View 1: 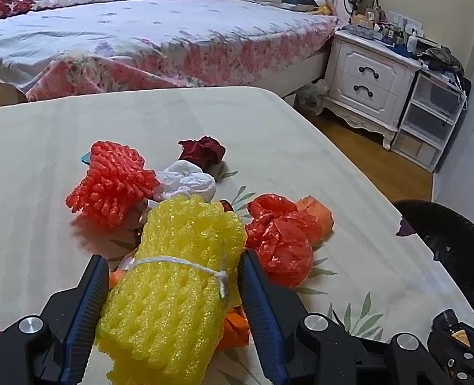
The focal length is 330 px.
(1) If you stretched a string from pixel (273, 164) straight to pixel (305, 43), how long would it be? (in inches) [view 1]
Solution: 50.1
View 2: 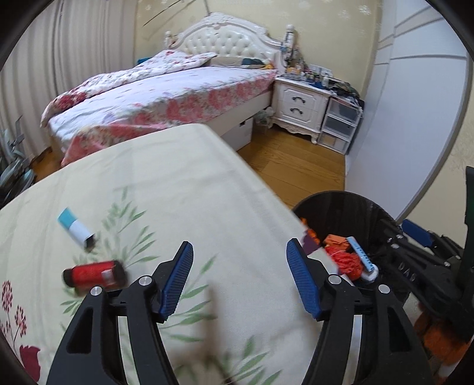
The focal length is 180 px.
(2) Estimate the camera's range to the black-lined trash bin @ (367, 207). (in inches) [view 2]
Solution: 12.2
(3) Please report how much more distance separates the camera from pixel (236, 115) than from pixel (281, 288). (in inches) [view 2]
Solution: 39.3
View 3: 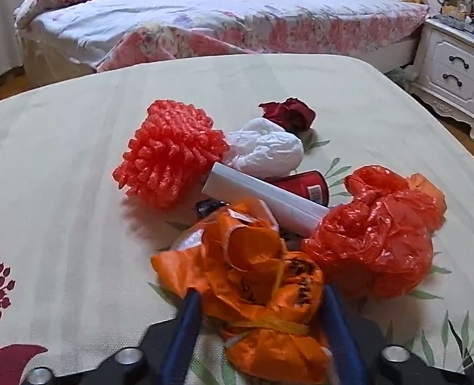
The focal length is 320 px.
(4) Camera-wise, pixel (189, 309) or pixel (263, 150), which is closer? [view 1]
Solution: pixel (189, 309)
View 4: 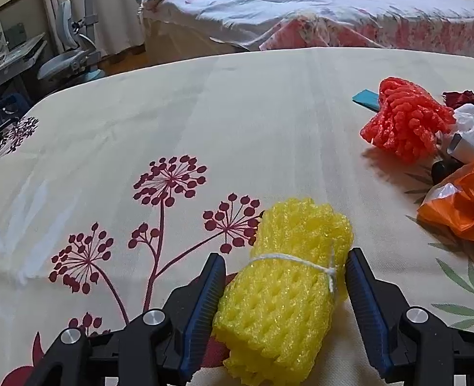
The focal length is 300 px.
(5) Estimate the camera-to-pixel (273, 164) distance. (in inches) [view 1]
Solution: 12.8
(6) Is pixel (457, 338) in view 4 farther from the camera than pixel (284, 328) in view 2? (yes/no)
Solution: no
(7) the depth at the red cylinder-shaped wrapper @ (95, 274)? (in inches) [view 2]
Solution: 4.1
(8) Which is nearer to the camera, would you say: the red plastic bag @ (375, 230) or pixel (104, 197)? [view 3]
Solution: red plastic bag @ (375, 230)
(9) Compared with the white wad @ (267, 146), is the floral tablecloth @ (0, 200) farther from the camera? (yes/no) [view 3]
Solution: yes
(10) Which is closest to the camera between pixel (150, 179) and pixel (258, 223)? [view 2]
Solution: pixel (258, 223)
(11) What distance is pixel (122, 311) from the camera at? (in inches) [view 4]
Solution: 5.7
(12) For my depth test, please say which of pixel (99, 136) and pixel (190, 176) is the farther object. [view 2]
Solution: pixel (99, 136)
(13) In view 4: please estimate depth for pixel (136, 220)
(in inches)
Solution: 7.5
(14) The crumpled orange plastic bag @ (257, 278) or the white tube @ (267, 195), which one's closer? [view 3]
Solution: crumpled orange plastic bag
